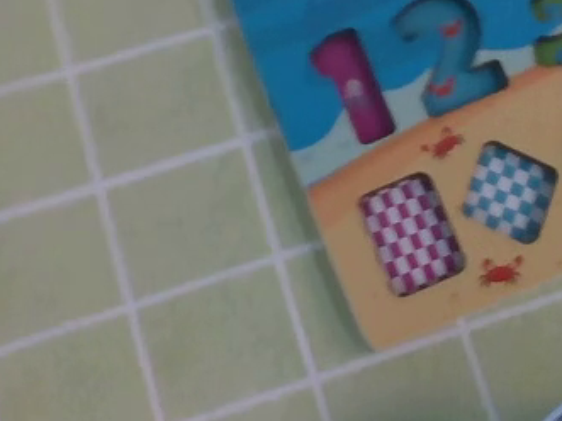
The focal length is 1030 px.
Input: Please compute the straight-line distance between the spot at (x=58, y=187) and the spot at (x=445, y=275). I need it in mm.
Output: About 129 mm
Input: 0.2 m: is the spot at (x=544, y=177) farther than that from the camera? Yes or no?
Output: Yes
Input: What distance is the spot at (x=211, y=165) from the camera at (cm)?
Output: About 34.0 cm
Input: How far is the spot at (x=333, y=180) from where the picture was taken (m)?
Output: About 0.329 m
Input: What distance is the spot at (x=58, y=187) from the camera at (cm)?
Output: About 34.4 cm
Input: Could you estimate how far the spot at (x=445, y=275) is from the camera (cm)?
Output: About 31.9 cm
